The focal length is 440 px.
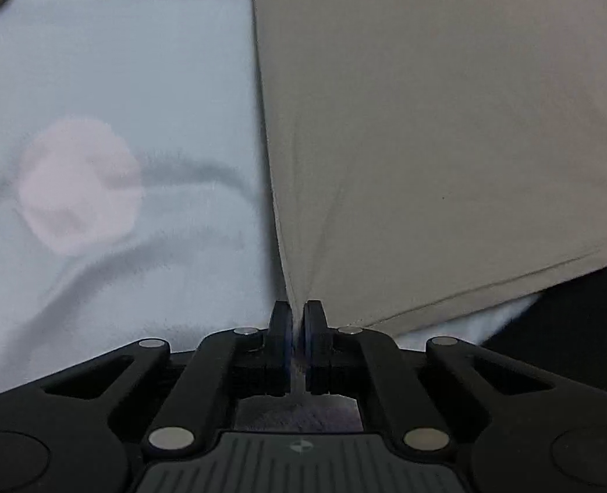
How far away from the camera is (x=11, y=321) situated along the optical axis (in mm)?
182

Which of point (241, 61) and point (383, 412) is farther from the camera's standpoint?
point (241, 61)

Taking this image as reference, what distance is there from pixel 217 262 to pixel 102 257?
5.8 centimetres

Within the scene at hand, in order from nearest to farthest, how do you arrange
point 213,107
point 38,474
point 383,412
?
point 38,474 < point 383,412 < point 213,107

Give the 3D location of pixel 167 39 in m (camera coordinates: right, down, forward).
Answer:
(-0.075, -0.113, 0.211)

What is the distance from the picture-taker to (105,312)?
0.195m

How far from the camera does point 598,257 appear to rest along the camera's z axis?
241 millimetres

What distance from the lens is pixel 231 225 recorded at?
21.3 cm

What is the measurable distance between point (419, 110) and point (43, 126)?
0.670 ft

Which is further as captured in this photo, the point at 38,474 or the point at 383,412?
the point at 383,412

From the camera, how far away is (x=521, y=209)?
0.765 feet

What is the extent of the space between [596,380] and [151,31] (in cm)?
35.7

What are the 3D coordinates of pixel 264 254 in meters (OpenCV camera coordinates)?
(-0.019, 0.004, 0.215)

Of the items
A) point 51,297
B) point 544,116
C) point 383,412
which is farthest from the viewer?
point 544,116

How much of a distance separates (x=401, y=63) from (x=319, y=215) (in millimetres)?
102

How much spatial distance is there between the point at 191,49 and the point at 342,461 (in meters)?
0.218

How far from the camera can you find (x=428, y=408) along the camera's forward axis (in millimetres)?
71

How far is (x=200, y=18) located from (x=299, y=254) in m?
0.144

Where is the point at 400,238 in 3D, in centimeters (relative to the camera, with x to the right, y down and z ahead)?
(4.7, -0.3, 21.1)

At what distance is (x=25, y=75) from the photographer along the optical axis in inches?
7.53

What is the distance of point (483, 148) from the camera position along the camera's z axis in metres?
0.233

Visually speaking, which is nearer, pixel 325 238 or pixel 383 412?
pixel 383 412

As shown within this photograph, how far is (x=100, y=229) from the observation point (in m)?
0.197
